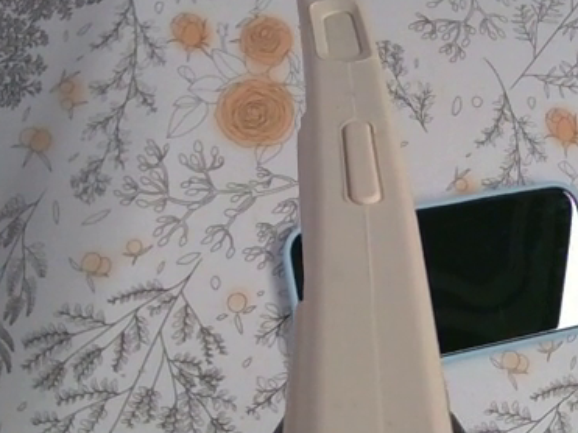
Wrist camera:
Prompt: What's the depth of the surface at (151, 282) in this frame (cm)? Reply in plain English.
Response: From where the picture was taken, the surface at (151, 282) is about 32.2 centimetres away.

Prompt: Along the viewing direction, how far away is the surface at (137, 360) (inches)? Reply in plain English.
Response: The depth of the surface at (137, 360) is 12.3 inches.

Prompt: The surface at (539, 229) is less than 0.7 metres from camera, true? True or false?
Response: true

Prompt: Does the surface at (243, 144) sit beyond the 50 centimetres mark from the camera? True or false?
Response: false

